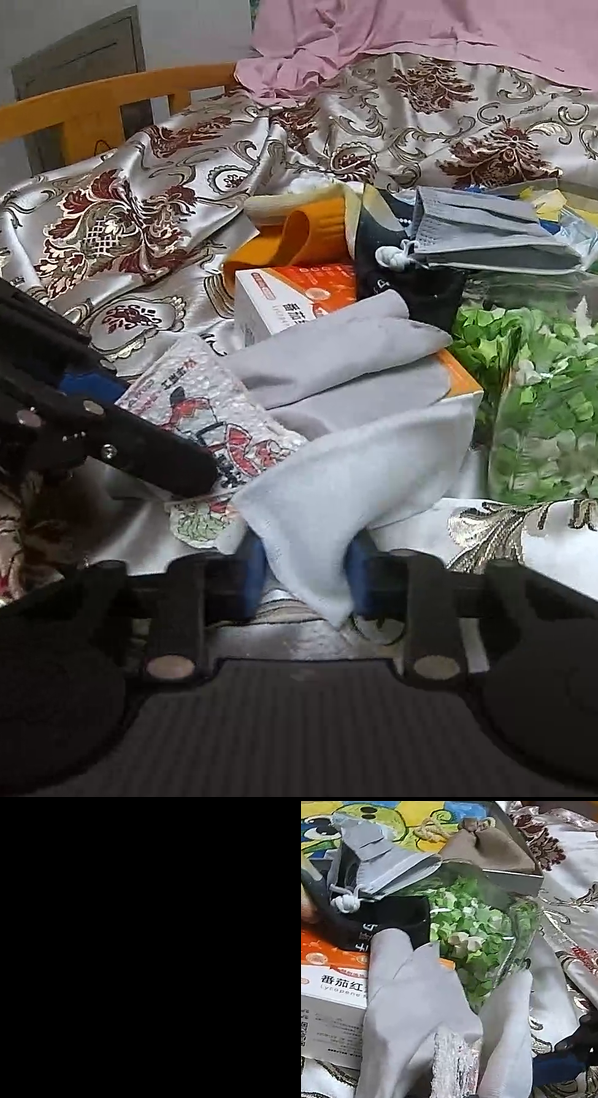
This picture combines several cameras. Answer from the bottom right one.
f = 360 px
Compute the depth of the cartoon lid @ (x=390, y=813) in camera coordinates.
518 millimetres

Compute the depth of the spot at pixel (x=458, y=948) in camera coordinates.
264 millimetres

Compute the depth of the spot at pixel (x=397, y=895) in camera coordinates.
251 millimetres

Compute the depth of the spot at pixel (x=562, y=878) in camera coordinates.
488 millimetres

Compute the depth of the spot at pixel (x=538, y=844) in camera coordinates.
516 millimetres

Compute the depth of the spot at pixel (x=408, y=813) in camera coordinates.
527 millimetres

